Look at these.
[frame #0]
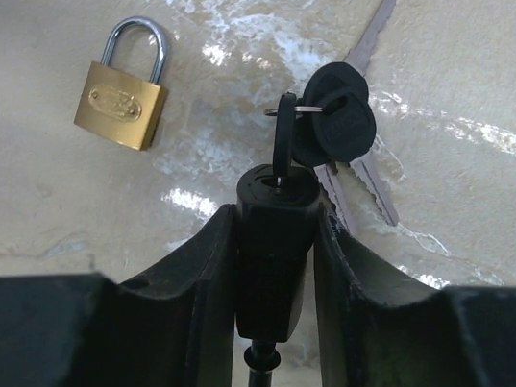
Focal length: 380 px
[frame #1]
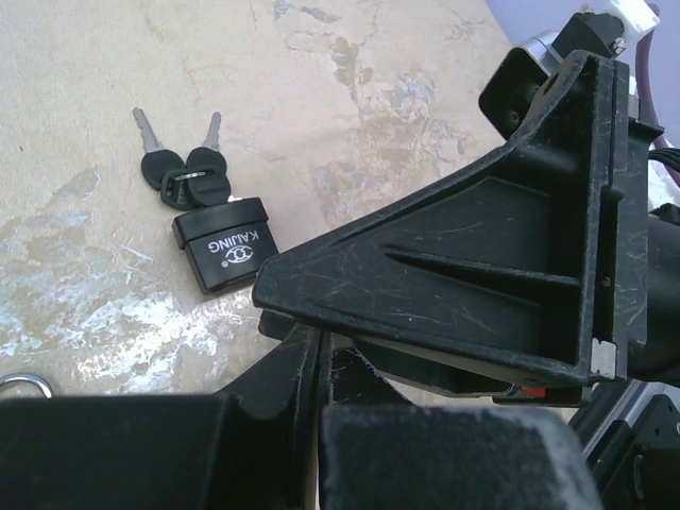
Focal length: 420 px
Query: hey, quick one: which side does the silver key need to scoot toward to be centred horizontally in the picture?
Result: right
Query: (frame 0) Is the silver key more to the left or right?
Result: right
